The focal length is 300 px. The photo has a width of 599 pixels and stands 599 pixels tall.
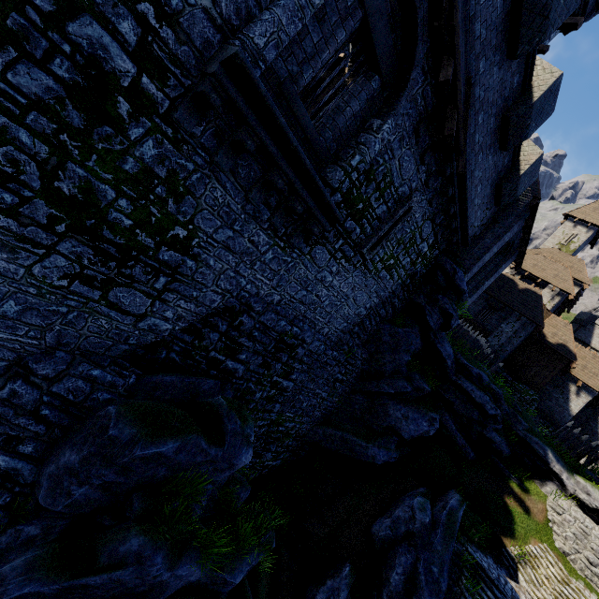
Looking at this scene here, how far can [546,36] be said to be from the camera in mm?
7250

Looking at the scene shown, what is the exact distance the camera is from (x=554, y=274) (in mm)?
29234

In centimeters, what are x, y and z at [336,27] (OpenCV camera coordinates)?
(70, -516, 568)

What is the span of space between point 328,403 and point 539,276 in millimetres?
27445

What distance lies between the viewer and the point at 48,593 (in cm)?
493

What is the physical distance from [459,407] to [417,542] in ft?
23.8

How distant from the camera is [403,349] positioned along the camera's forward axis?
1481 cm

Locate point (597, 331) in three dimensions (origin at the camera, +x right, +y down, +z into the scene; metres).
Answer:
(36.86, 3.99, 37.03)

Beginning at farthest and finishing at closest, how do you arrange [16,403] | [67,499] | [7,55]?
[16,403]
[67,499]
[7,55]

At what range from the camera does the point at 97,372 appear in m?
6.29

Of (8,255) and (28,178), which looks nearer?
(28,178)

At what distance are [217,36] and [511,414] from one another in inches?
908

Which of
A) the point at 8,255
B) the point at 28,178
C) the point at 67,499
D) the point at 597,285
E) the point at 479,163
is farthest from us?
the point at 597,285

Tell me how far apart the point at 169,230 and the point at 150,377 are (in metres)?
3.56

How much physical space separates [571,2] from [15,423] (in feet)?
49.5

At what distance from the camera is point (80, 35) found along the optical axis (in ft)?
12.1

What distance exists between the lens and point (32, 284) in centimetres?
500

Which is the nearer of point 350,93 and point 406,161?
point 350,93

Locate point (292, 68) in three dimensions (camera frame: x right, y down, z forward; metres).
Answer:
(-0.13, -4.37, 5.68)

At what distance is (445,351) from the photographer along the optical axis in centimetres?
1581

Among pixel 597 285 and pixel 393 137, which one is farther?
pixel 597 285

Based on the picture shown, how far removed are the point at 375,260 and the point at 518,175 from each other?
6323mm

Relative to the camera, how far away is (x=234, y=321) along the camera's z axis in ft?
26.7
